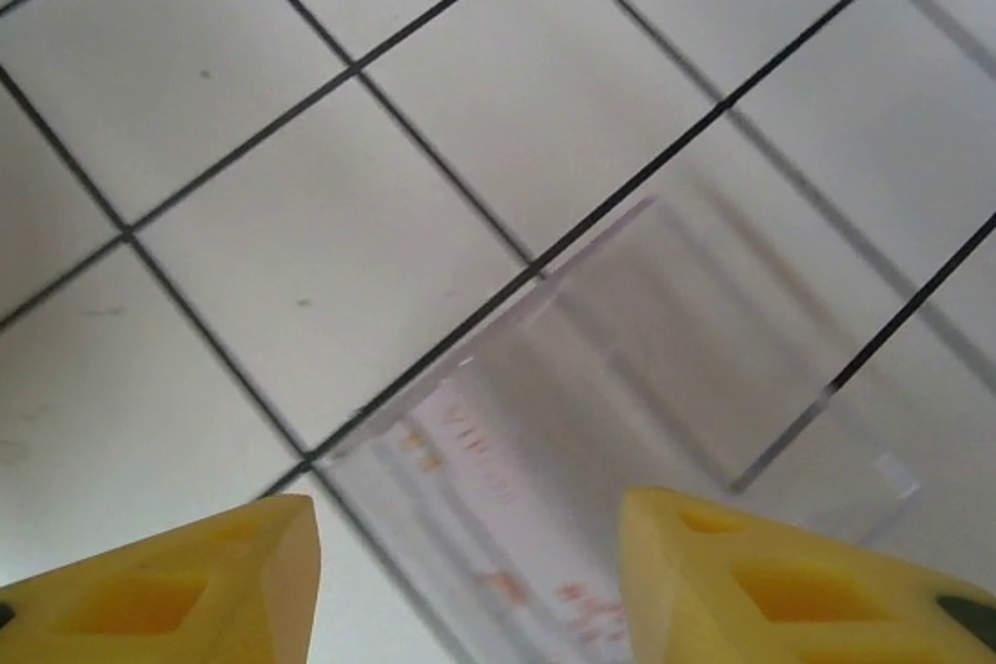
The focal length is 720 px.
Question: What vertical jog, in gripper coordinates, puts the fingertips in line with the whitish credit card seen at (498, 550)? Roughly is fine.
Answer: Down: 0.11 m

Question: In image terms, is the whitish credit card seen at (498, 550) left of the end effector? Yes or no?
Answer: No

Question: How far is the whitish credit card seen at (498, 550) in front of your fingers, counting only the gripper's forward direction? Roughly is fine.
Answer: 0.09 m

